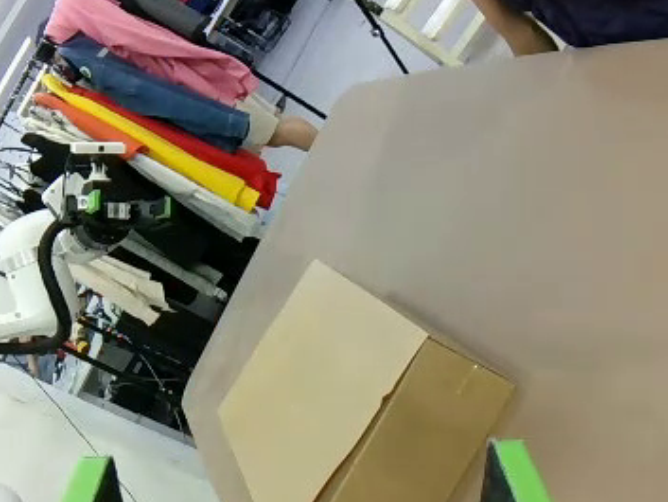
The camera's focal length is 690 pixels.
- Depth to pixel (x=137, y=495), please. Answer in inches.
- I'd estimate 78.9 inches.
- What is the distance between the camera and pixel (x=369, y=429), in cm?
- It's about 42.9 centimeters away.
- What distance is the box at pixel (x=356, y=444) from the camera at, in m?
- The camera is 0.432 meters from the box at pixel (x=356, y=444).
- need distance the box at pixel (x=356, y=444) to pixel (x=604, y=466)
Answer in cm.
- About 15.8 centimeters, straight-line.
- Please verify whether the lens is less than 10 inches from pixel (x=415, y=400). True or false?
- False.
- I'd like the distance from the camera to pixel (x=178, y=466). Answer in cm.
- I'd estimate 211.7 centimeters.
